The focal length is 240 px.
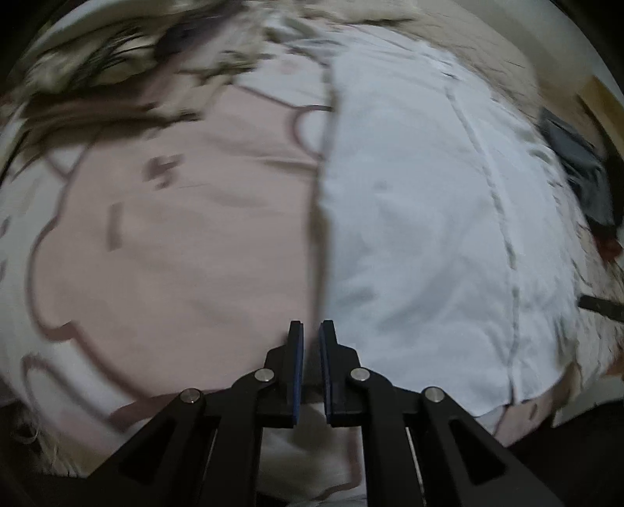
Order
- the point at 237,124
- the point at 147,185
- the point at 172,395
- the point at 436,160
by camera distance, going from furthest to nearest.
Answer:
1. the point at 436,160
2. the point at 237,124
3. the point at 147,185
4. the point at 172,395

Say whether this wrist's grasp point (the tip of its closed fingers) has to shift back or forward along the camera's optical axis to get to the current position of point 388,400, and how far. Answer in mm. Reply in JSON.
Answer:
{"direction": "back", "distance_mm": 67}

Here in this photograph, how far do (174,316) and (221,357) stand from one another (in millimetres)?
35

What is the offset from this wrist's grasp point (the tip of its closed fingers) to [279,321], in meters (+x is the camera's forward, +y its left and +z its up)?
(0.003, 0.017, 0.003)

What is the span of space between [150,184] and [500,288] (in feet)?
1.058

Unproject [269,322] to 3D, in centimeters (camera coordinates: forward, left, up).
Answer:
(13.2, 2.3, -3.2)

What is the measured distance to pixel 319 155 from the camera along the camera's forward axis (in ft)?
0.609

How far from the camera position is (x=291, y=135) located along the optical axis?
0.615ft

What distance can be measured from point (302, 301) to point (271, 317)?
20 millimetres

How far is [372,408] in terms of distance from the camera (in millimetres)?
60

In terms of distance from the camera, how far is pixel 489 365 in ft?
0.517

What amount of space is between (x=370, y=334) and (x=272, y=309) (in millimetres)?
63

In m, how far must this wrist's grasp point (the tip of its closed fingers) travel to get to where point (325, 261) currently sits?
0.044

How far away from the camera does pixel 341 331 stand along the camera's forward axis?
139mm

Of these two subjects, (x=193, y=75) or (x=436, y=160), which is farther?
(x=436, y=160)

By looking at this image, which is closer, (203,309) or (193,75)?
(203,309)

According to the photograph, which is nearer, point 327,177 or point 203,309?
point 203,309

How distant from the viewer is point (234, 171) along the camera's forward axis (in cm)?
16.1

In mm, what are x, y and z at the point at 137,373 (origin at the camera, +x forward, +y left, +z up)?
(102, 99, -62)

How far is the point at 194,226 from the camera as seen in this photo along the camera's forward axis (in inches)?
5.51

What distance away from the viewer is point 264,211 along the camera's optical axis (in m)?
0.155

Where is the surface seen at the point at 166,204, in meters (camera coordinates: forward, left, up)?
(0.140, 0.098, 0.043)

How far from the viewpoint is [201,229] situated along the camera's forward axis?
0.140m

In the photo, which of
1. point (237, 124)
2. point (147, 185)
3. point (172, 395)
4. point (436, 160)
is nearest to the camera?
point (172, 395)

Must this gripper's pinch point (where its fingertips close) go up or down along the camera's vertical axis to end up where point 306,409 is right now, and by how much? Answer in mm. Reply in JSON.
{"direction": "down", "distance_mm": 45}

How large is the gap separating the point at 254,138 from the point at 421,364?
0.720ft

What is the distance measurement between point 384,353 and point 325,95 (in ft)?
0.879
